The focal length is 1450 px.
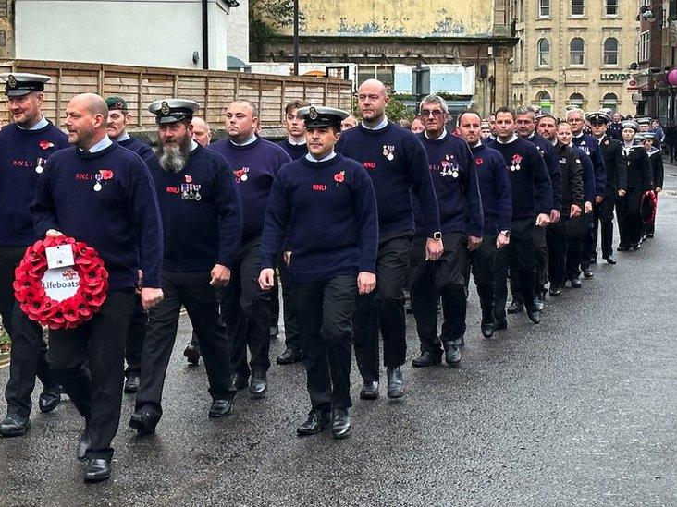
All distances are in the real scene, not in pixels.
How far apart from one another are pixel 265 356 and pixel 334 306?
147 centimetres

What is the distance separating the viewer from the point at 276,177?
9.03 meters

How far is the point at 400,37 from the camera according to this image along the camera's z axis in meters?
65.1

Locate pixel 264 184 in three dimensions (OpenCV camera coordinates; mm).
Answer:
(-546, -509, 10623)

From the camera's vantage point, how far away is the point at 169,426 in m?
9.01

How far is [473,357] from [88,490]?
503 cm

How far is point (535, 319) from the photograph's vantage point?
13937 millimetres

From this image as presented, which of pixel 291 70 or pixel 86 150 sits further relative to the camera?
pixel 291 70

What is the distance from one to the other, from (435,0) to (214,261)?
5781 centimetres

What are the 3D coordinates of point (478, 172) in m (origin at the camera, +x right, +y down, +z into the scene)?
(1.25, -0.73, 12.96)

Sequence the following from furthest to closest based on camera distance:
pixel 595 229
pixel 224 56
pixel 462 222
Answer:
1. pixel 224 56
2. pixel 595 229
3. pixel 462 222

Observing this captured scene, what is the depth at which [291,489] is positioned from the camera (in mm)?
7425

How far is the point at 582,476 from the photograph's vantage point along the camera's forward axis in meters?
7.70

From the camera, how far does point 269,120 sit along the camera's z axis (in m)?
23.6

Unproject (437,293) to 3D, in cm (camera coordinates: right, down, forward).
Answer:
(78, 31, 1132)

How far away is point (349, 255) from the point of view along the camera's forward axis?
8.91 m

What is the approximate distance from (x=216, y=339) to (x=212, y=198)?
907 mm

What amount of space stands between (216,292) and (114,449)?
1721 millimetres

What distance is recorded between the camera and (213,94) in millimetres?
20993

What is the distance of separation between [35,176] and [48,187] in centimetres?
110

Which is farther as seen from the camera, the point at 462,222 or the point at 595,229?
the point at 595,229

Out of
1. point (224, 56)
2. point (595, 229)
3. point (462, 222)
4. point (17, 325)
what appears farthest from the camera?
point (224, 56)
